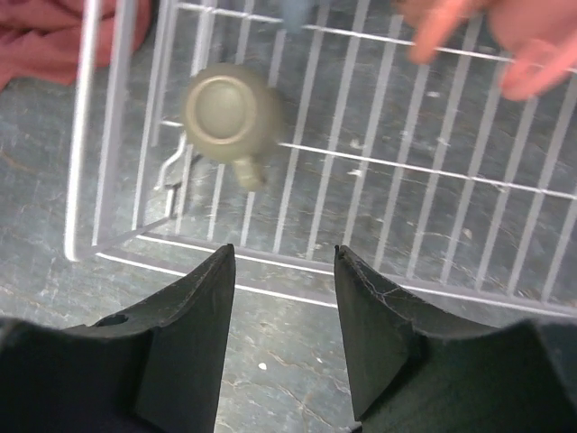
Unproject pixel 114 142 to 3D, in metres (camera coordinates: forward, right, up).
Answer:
(0.209, -0.104, 0.045)

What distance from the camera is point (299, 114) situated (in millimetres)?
300

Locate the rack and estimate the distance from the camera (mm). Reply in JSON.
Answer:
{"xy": [388, 162], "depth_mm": 303}

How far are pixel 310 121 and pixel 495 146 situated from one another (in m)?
0.16

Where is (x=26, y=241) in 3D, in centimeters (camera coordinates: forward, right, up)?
(33.4, -25.1, -2.3)

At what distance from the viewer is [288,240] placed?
31.8 cm

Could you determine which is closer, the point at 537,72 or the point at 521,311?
the point at 537,72

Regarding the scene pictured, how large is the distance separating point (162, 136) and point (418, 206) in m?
0.23

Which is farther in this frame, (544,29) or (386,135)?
(386,135)

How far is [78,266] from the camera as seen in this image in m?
0.34

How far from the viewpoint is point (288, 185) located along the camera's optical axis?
0.31 metres

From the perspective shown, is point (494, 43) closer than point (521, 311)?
Yes

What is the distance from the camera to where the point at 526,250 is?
307 millimetres

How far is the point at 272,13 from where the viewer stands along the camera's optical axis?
28.9 centimetres

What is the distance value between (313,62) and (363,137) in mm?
75

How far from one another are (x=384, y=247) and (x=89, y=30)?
0.26 metres

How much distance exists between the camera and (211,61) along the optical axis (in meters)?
0.30

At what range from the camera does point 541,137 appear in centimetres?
29.2
